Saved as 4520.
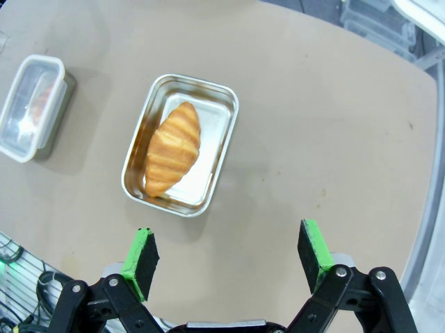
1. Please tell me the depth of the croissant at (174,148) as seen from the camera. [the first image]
33.6 cm.
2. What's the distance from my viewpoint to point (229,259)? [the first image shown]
37.6 cm.
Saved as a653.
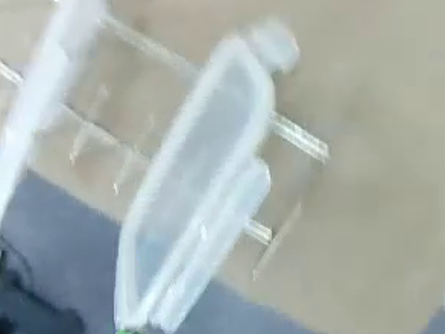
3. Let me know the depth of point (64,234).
167.1 cm.
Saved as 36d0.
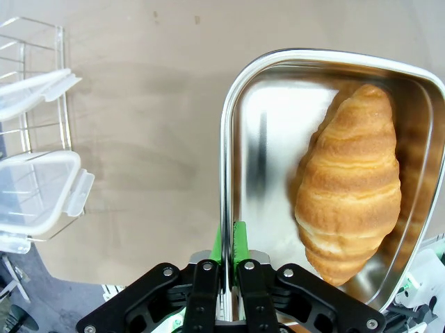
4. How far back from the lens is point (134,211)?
36.0 cm.
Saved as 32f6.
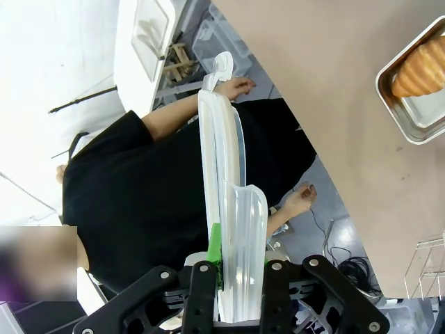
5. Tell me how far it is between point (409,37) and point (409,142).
18.0 cm.
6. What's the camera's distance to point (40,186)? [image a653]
164.5 cm.
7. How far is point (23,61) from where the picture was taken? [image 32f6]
153.4 cm.
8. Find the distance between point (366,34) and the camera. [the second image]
38.8 cm.
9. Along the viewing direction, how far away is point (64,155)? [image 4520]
39.1 cm.
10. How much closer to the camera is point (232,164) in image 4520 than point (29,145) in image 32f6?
208.1 cm.
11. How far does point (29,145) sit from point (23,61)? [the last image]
131.2 cm.
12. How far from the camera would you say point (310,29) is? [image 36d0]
29.5 cm.
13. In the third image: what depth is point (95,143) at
33.4 cm.
